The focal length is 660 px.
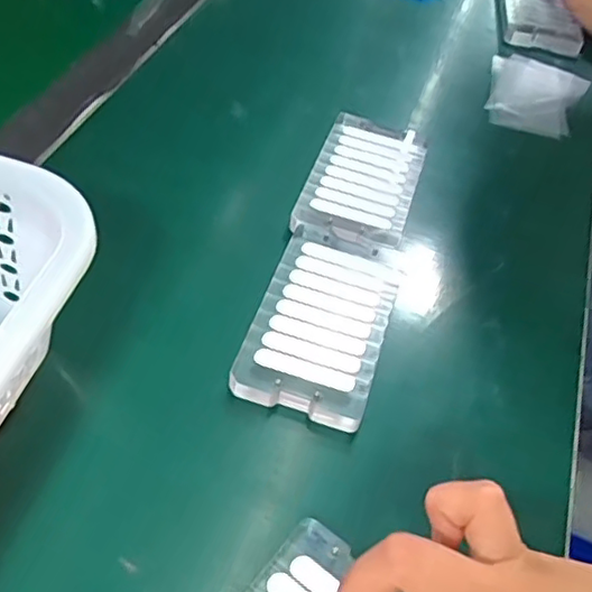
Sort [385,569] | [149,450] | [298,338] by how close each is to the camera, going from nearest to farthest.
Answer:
1. [385,569]
2. [149,450]
3. [298,338]

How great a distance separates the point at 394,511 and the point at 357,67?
0.365 meters

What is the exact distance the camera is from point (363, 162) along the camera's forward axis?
1.449 feet

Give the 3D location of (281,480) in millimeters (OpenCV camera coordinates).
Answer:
(-6, 86, 300)

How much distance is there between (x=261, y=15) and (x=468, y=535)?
487 mm

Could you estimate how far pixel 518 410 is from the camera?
345 mm

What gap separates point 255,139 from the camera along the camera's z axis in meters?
0.467

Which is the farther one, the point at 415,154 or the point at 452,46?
the point at 452,46

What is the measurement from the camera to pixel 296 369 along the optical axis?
1.071 ft

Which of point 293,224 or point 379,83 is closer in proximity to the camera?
point 293,224

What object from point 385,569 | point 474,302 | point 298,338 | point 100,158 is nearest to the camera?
point 385,569

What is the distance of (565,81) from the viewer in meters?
0.560

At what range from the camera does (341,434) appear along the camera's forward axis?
1.043ft

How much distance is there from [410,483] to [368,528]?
32mm

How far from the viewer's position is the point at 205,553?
0.272 m

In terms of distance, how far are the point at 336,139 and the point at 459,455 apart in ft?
0.777

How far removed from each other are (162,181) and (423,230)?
17.4 centimetres

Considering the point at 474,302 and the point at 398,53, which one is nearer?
the point at 474,302

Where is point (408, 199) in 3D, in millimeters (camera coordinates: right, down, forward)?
(72, -61, 422)

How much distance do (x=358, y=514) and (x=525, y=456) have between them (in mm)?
95

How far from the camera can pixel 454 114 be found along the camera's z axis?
51.4 cm

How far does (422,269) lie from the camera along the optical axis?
38.5cm

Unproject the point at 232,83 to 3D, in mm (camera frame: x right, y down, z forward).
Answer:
(-48, -159, 509)
